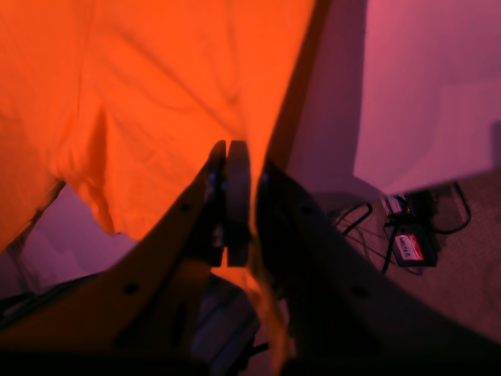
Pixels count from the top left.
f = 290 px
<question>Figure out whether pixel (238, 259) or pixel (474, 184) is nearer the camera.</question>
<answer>Pixel (238, 259)</answer>
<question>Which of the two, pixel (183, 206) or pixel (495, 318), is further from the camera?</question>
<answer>Pixel (495, 318)</answer>
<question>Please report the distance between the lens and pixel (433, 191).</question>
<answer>Approx. 0.771 meters</answer>
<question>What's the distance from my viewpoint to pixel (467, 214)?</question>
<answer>Approx. 0.746 meters</answer>
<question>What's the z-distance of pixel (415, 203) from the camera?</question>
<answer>Approx. 0.775 meters</answer>
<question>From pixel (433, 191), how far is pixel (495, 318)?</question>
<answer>Approx. 0.402 meters</answer>
